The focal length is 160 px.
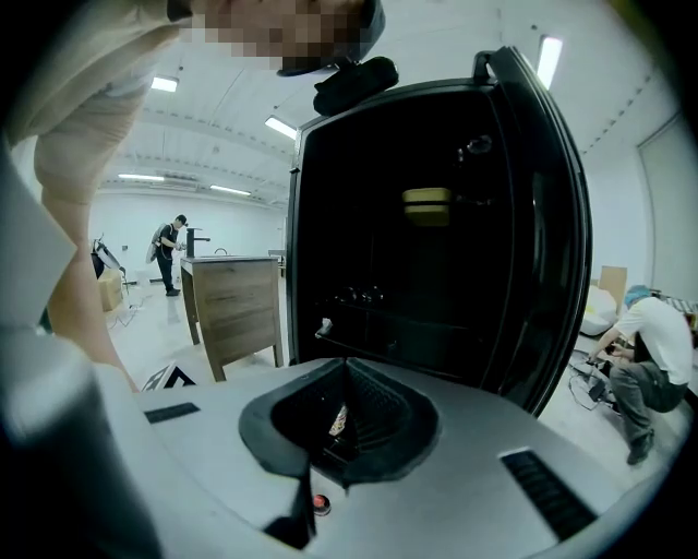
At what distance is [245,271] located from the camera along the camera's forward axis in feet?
2.660

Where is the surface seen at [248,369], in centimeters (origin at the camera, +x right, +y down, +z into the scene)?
(-68.4, 63.9, 93.4)

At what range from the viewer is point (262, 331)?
94.5 cm

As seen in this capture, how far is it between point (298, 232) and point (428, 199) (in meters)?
0.279

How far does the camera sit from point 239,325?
0.814m

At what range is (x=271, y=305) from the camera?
97.7 cm

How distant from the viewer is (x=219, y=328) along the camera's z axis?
2.368ft

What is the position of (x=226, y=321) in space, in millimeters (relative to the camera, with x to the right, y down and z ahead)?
(-654, 245, 748)

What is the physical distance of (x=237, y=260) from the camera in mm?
763

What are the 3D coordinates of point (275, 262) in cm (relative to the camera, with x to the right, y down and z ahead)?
(-44.6, -8.2, 95.6)

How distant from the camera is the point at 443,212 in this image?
1.004ft

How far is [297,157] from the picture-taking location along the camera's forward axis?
301 millimetres

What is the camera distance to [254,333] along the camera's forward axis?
2.962ft
